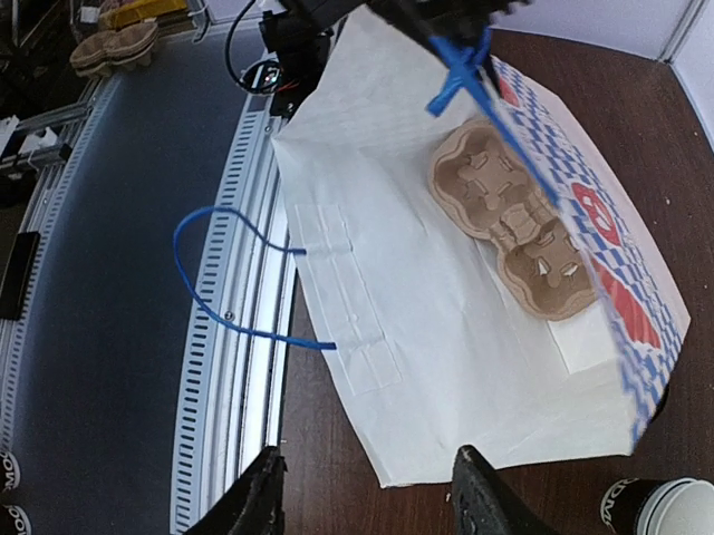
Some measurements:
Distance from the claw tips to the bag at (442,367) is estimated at 19.4 centimeters.
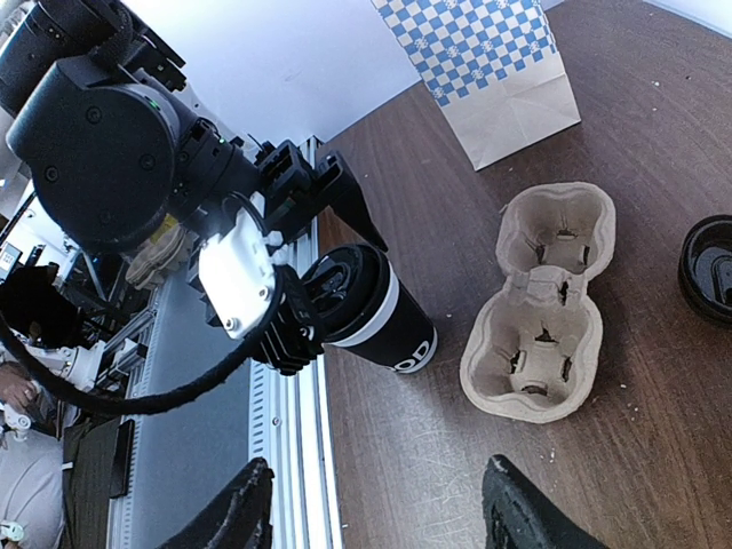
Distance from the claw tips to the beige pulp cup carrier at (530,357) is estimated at 25.0 centimeters.
